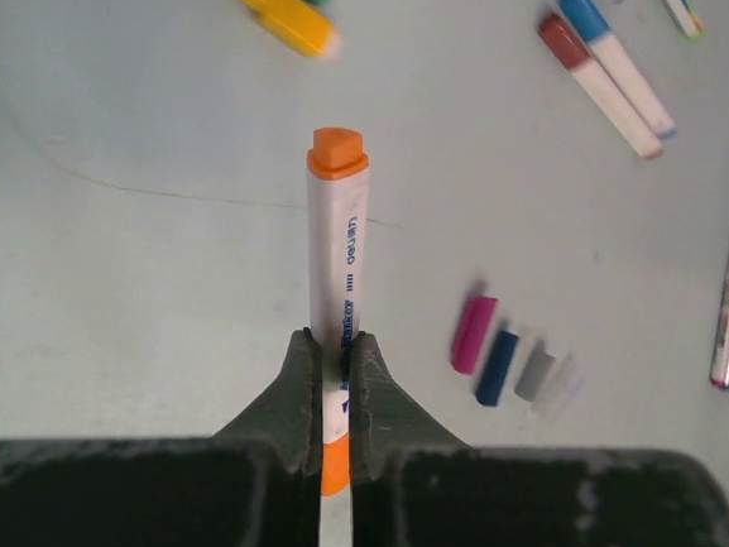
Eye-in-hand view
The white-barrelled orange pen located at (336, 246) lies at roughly 0.119 meters from the camera.
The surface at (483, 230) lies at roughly 0.277 meters from the camera.
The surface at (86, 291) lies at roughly 0.181 meters from the camera.
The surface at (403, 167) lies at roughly 0.241 meters from the camera.
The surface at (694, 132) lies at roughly 0.364 meters from the camera.
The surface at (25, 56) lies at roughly 0.157 meters from the camera.
